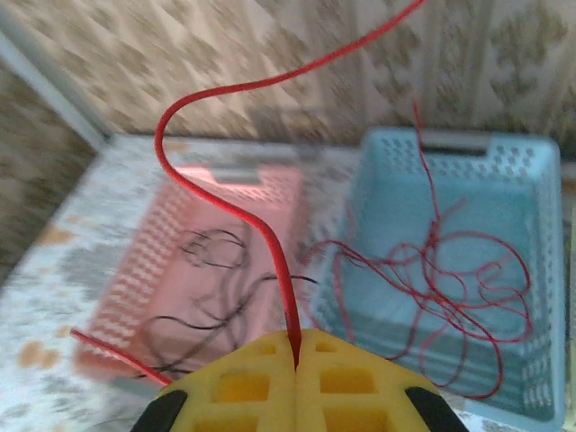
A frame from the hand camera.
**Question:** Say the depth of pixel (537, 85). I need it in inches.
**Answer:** about 16.0 inches

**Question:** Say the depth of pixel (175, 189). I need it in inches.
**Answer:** about 20.6 inches

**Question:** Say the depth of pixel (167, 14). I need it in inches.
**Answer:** about 19.1 inches

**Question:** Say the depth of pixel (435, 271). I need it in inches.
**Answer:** about 16.3 inches

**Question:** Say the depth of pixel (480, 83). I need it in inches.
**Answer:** about 16.8 inches

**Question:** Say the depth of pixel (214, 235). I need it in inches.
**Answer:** about 20.9 inches

